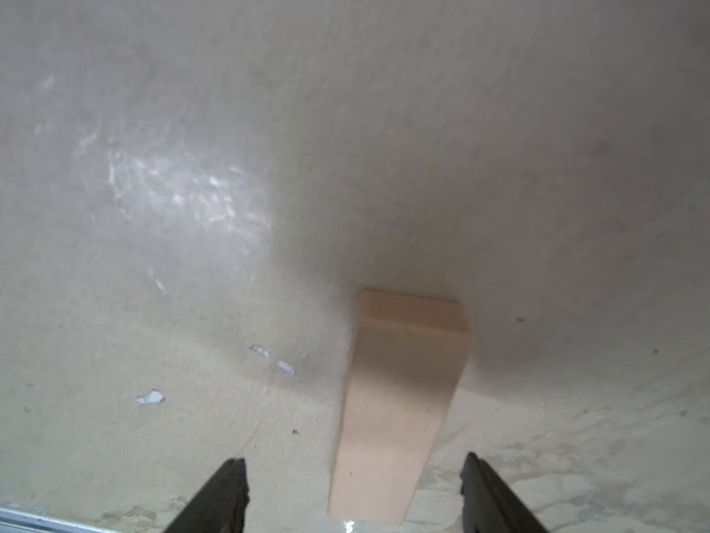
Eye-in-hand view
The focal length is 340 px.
(1) How far sideways must you move the gripper to be aligned with the pale wood block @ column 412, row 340 in inches?
Solution: 0.5 inches to the right
(2) At what distance from the camera does the pale wood block appear?
[A] 2.0 inches [B] 3.3 inches [C] 1.2 inches [D] 5.4 inches
Solution: [B] 3.3 inches
(3) Camera frame question: should the TCP go up or down to point at the pale wood block?
[A] down [B] up
Solution: [B] up
